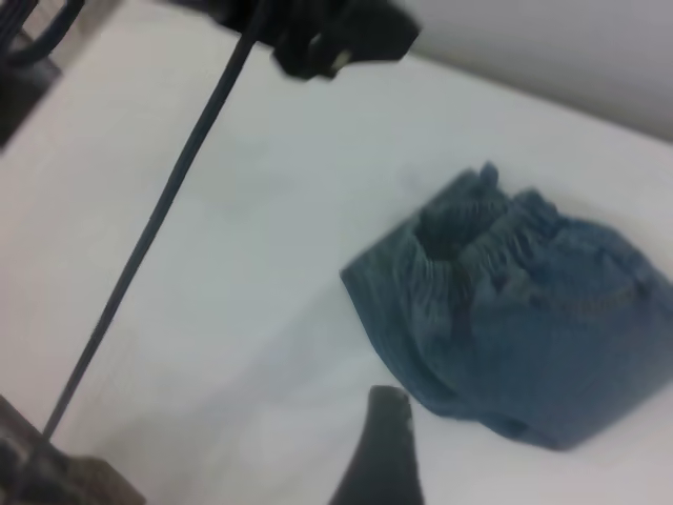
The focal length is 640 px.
Pixel (x=524, y=251) sits 60.7 centimeters from the camera.
The z-distance from the camera to pixel (x=59, y=127) is 94.1 centimeters.
From the viewpoint of this photo, pixel (x=68, y=144) is 92.0 centimeters away.
Between pixel (x=544, y=467) and pixel (x=256, y=439), the more distant from the lens is pixel (x=256, y=439).
In camera coordinates, pixel (x=468, y=403) has a depth of 58.8 centimeters.
